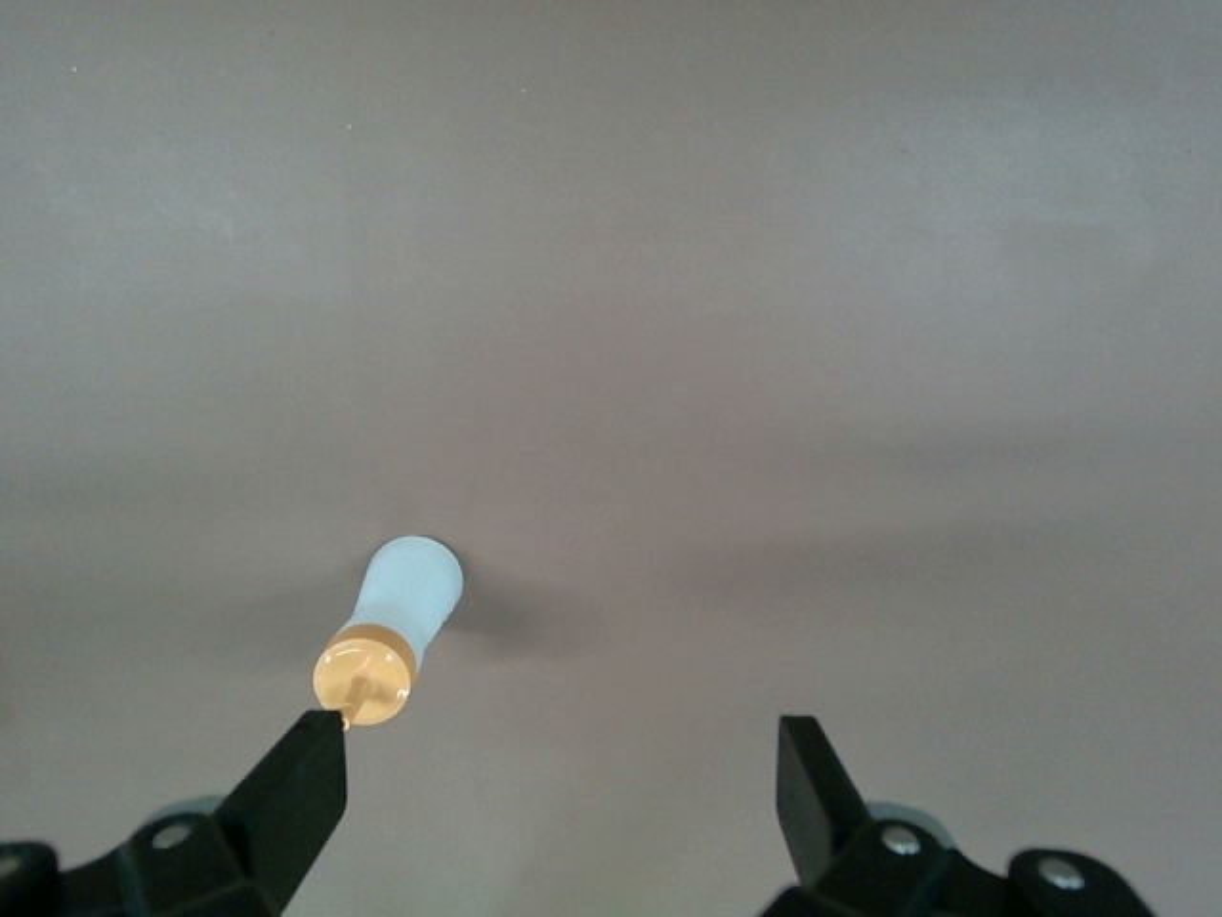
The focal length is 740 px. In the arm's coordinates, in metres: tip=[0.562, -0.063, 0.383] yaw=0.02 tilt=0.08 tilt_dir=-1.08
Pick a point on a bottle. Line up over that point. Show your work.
Bottle: at (392, 640)
Where the gripper would land: (576, 446)
Offset right in the image ≈ -0.104 m
Offset up in the image ≈ -0.085 m
Image right, in the arm's axes = (cos(yaw), sin(yaw)) = (cos(0.02), sin(0.02)) = (1.000, 0.020)
Image up, in the arm's axes = (-sin(yaw), cos(yaw)) = (-0.020, 1.000)
Move = offset right × image right + offset up × image up = -0.104 × (1.000, 0.020) + (-0.085) × (-0.020, 1.000) = (-0.102, -0.087) m
Goal = tip + move = (0.562, -0.063) + (-0.102, -0.087) = (0.460, -0.150) m
Distance to move = √((-0.102)² + (-0.087)²) = 0.134 m
Lined up before the move (within 0.02 m)? 0.134 ≥ 0.02, so no
